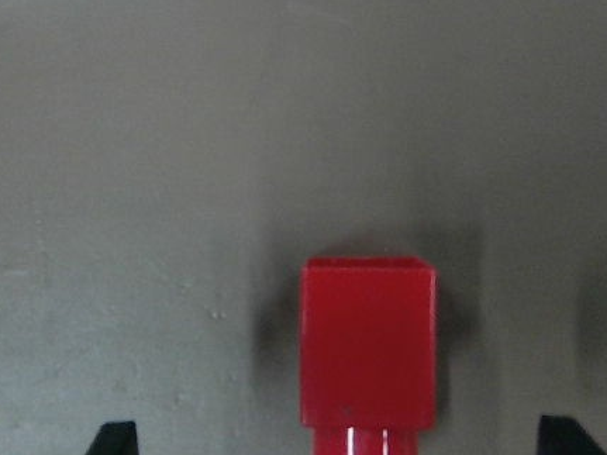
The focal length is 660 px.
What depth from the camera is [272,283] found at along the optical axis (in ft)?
0.607

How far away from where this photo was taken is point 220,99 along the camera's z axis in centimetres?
18.4

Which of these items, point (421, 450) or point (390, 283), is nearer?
point (390, 283)

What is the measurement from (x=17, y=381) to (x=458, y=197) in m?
0.136

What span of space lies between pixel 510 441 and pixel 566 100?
0.309ft

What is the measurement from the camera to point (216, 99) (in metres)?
0.184

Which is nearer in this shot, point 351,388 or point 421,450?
point 351,388

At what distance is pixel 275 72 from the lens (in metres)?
0.182

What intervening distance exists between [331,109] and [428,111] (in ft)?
0.088

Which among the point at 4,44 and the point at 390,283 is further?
the point at 4,44

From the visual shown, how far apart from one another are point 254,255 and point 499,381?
7.5 cm

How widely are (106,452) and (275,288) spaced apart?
0.068 m

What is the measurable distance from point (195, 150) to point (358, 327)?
70mm

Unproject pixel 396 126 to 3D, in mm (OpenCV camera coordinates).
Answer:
(26, -28, 181)

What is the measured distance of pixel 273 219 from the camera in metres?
0.184

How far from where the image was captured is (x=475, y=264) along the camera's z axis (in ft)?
0.596

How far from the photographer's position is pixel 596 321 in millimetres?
181

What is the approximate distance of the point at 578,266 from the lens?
180 millimetres

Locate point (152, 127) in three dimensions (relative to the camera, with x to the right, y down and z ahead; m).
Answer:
(-0.043, -0.029, 0.185)

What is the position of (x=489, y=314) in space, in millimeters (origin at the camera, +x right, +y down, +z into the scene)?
(51, 24, 182)

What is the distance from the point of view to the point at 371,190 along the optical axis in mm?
182
